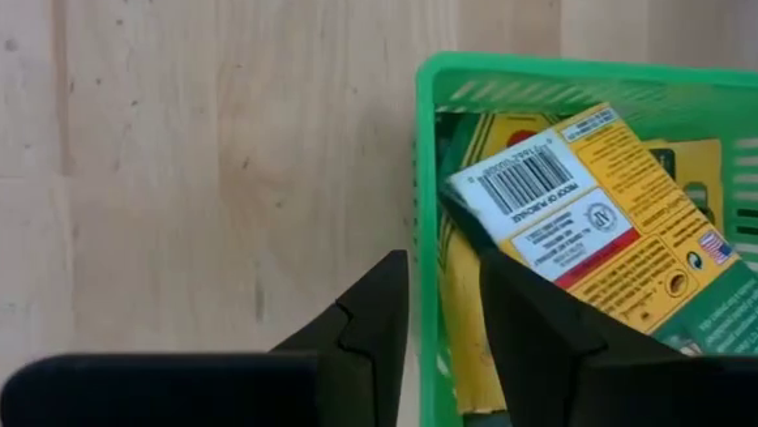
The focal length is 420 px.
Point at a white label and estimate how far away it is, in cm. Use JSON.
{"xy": [523, 183], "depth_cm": 11.9}
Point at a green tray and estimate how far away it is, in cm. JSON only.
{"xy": [753, 109], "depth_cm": 15.1}
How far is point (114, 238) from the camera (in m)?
0.145
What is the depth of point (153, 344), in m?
0.149
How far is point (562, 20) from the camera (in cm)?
18.7
